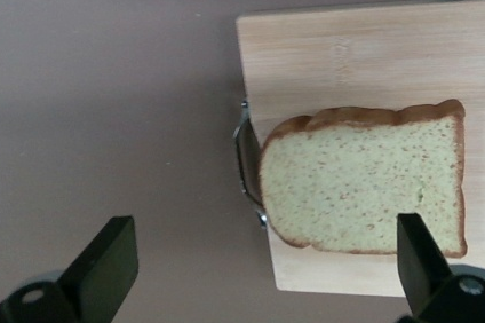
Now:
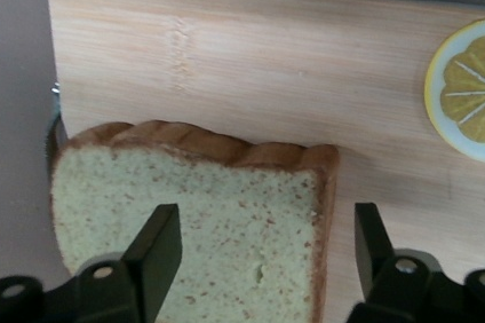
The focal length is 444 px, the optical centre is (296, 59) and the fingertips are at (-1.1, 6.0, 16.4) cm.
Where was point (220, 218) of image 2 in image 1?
[390, 162]
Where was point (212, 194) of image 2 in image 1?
[383, 147]
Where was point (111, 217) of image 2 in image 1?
[308, 180]
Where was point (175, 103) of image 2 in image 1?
[339, 94]
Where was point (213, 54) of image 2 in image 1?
[366, 55]
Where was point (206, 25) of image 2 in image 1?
[359, 37]
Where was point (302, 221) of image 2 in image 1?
[447, 151]
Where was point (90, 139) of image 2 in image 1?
[290, 129]
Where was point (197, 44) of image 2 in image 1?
[354, 51]
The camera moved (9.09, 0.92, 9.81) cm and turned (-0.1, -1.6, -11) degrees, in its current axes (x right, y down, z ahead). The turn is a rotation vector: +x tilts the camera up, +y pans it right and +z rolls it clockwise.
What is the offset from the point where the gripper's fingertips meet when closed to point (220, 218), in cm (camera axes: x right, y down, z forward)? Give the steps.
Match in image 1: (390, 162)
Lens distortion: small
With the camera's turn undone = (390, 162) rotated by (0.1, 1.6, 11) degrees = (381, 179)
Parallax in x = 381 - 220 = 161 px
Pixels from centre = 381 - 296 = 85 px
Depth = (focal length * move right - pixels from centre * move ahead) / parallax = (444 * 9.09 - 85 * 9.81) / 161 = (4035.96 - 833.85) / 161 = 3202.11 / 161 = 19.9 cm
Right of the camera = (x - centre x) * depth / focal length = (220 - 296) * 19.9 / 444 = -3.4 cm
Down from the camera = (y - centre y) * depth / focal length = (218 - 59) * 19.9 / 444 = 7.1 cm
Offset = (right, down, depth) - fingertips = (-3.4, 7.1, 19.9) - (-1.1, 6.0, 16.4) = (-2.3, 1.1, 3.5) cm
Would closing now pinch that exact spot? no
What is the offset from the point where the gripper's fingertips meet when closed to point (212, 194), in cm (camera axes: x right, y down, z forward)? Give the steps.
Match in image 1: (383, 147)
Lens distortion: small
With the camera's turn undone = (383, 147) rotated by (0.1, 1.6, 11) degrees = (377, 163)
Parallax in x = 377 - 212 = 165 px
Pixels from centre = 377 - 296 = 81 px
Depth = (focal length * move right - pixels from centre * move ahead) / parallax = (444 * 9.09 - 81 * 9.81) / 165 = (4035.96 - 794.61) / 165 = 3241.35 / 165 = 19.6 cm
Right of the camera = (x - centre x) * depth / focal length = (212 - 296) * 19.6 / 444 = -3.7 cm
Down from the camera = (y - centre y) * depth / focal length = (194 - 59) * 19.6 / 444 = 6.0 cm
Offset = (right, down, depth) - fingertips = (-3.7, 6.0, 19.6) - (-1.1, 6.0, 16.4) = (-2.6, 0.0, 3.2) cm
Would closing now pinch that exact spot? no
